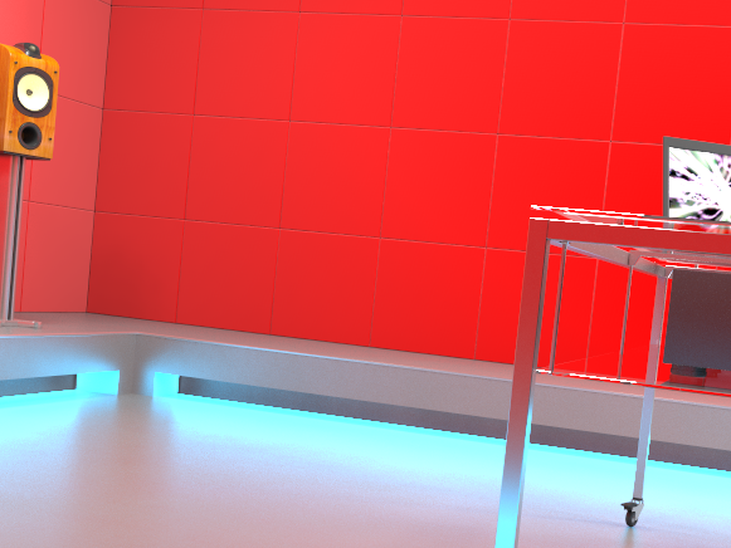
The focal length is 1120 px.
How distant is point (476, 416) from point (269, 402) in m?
0.88

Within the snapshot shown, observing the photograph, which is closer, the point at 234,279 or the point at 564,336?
the point at 564,336

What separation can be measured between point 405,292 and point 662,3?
166cm

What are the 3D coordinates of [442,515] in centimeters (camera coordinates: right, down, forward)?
(19, 61, 275)

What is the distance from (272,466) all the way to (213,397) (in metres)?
1.52

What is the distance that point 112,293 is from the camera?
559cm

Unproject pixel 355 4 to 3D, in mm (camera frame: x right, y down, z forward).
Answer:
(-40, -1220, 5182)

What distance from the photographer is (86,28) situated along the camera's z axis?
547 centimetres

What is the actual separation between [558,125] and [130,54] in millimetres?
2148

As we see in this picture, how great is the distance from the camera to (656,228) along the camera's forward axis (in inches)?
58.7

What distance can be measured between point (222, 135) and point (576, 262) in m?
1.81

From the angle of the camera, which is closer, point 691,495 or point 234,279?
point 691,495

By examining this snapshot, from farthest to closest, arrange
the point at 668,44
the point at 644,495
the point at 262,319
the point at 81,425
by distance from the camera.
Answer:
the point at 262,319
the point at 668,44
the point at 81,425
the point at 644,495

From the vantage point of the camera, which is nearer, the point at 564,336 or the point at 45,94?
the point at 45,94

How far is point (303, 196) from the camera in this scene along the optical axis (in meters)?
5.24

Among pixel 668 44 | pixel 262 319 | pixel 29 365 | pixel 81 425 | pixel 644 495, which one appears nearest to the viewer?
pixel 644 495

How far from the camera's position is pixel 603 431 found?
12.9 feet

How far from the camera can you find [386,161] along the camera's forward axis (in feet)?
16.7

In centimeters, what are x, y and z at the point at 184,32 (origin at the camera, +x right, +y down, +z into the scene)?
(-86, -115, 549)

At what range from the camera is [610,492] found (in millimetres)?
3299

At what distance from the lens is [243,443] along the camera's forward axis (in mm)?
3612

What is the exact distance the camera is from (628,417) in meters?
3.89

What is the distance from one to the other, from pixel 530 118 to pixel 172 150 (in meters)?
1.75
